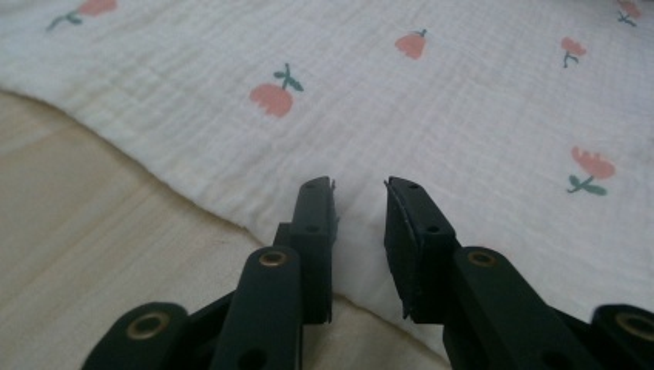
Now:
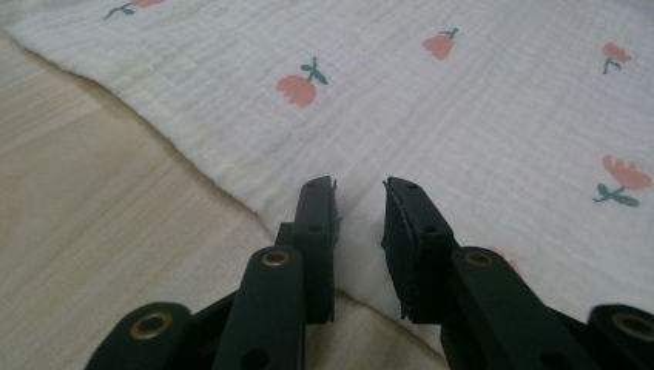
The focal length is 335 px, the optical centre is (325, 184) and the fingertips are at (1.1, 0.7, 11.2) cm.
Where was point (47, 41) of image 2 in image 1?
out of view
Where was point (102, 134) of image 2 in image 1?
[58, 162]
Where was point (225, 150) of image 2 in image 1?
[201, 167]
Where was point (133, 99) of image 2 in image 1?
[91, 119]
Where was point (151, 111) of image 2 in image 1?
[114, 132]
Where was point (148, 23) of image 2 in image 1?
[100, 34]
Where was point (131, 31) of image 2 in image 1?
[81, 43]
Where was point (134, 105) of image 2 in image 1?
[94, 126]
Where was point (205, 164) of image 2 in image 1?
[181, 184]
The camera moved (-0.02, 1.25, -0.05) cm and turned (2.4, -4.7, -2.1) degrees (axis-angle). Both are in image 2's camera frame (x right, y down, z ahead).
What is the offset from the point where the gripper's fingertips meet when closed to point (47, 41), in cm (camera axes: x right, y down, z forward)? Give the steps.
In image 1: out of view, so can't triangulate
Depth ≈ 14.1 cm
Right of the camera = (x - centre x) · depth / focal length = (47 - 325) · 14.1 / 335 = -11.7 cm
Down from the camera = (y - centre y) · depth / focal length = (41 - 184) · 14.1 / 335 = -6.0 cm
Offset = (right, down, depth) - fingertips = (-11.7, -6.0, 14.1) - (1.1, 0.7, 11.2) = (-12.8, -6.7, 2.9) cm
Between the fingers? no
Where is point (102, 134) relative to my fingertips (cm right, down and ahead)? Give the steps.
In image 1: (58, 162)
Lens distortion: small
With the camera's turn undone = (58, 162) rotated by (-2.4, 4.7, 2.1) degrees = (101, 168)
Disparity in y = 168 - 134 = 34 px
Pixels from centre = 168 - 184 = -16 px
Depth = (focal length · move down - pixels from centre · move ahead) / disparity = (335 · 1.25 - (-16) · (-0.05)) / 34 = (418.75 - 0.8) / 34 = 417.95 / 34 = 12.3 cm
Right of the camera = (x - centre x) · depth / focal length = (102 - 325) · 12.3 / 335 = -8.2 cm
Down from the camera = (y - centre y) · depth / focal length = (134 - 184) · 12.3 / 335 = -1.8 cm
Offset = (right, down, depth) - fingertips = (-8.2, -1.8, 12.3) - (1.1, 0.7, 11.2) = (-9.3, -2.5, 1.1) cm
Between the fingers? no
